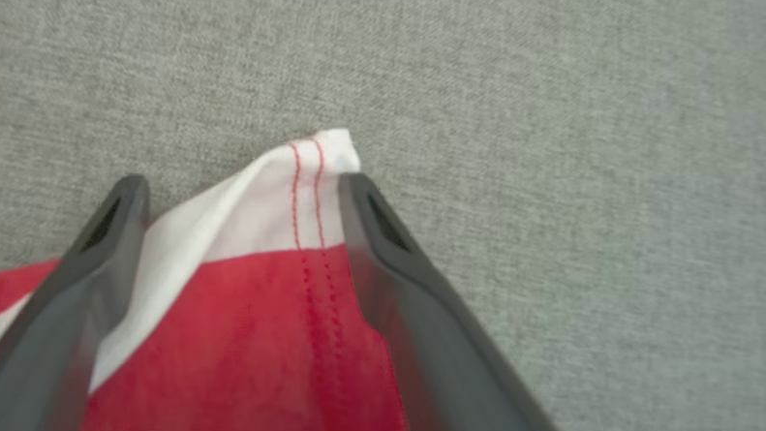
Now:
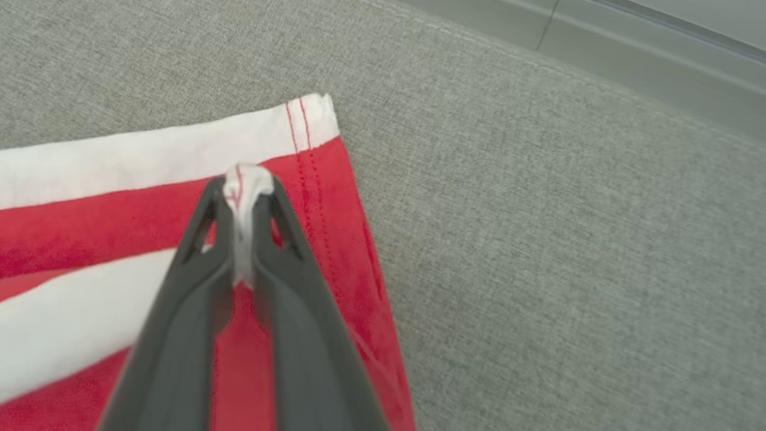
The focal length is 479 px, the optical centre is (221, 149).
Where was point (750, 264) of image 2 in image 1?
out of view
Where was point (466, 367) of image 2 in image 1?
out of view
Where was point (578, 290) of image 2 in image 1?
out of view
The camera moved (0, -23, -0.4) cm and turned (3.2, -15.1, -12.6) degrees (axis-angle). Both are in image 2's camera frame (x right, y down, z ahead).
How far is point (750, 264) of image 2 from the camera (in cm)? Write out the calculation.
Match in image 1: out of view, so can't triangulate
Depth by eye ≈ 15.8 cm
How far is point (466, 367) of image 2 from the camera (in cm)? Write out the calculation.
Match in image 1: out of view, so can't triangulate
Depth by eye ≈ 15.0 cm
